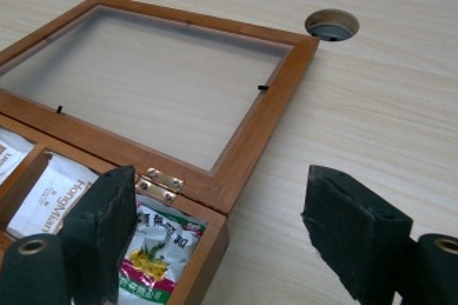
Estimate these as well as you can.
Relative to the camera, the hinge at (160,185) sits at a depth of 16.9cm.
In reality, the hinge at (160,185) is 1.5cm wide.
